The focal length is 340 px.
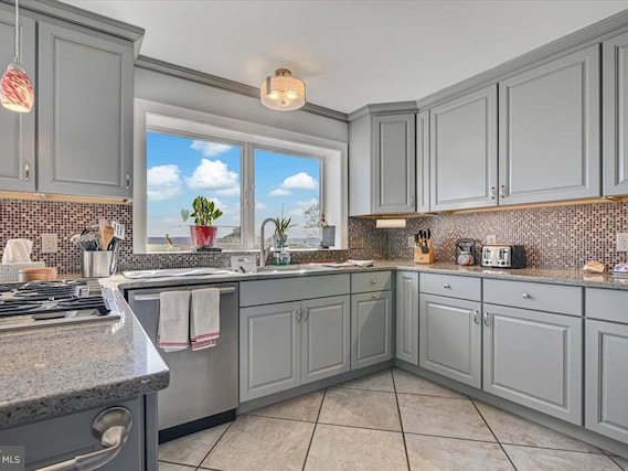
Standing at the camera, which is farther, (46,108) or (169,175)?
(169,175)

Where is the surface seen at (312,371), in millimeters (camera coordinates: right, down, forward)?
(-13, 957, 2410)

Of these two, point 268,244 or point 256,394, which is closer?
point 256,394

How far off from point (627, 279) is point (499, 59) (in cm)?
157

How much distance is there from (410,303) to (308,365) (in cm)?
96

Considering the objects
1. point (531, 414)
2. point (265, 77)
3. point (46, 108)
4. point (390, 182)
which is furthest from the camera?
point (390, 182)

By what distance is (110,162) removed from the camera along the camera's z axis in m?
1.91

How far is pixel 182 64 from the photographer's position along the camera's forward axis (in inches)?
93.8

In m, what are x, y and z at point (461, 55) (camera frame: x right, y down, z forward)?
(0.98, -1.20, 2.33)

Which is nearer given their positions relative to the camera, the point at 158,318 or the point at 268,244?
the point at 158,318

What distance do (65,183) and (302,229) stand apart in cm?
200

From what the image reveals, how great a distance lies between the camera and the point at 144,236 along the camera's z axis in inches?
90.2

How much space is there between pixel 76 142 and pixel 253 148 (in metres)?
1.41

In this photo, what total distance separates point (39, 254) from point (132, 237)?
1.67 feet

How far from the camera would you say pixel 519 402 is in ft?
6.94

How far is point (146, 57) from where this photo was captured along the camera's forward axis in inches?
89.7

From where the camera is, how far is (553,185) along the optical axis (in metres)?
2.26

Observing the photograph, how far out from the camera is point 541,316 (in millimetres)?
2032

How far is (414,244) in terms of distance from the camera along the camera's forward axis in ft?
10.8

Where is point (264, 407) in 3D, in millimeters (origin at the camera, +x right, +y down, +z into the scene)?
(-331, 1133, 2237)

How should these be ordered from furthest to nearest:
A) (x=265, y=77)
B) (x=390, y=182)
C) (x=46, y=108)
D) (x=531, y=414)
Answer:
(x=390, y=182) → (x=265, y=77) → (x=531, y=414) → (x=46, y=108)

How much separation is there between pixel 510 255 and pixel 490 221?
43 centimetres

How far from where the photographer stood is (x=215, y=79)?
257 centimetres
